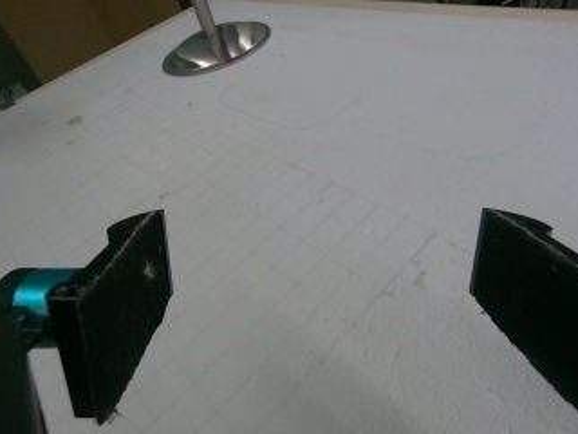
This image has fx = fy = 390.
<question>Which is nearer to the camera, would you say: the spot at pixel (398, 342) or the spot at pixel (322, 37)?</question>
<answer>The spot at pixel (398, 342).</answer>
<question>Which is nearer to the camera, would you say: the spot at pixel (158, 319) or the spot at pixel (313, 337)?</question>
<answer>The spot at pixel (158, 319).</answer>
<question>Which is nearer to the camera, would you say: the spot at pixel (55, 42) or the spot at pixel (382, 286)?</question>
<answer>The spot at pixel (382, 286).</answer>
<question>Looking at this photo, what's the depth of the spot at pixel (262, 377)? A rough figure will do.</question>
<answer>Roughly 0.18 m.</answer>
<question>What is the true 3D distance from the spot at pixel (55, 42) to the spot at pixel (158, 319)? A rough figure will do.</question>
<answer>Roughly 2.10 m.</answer>
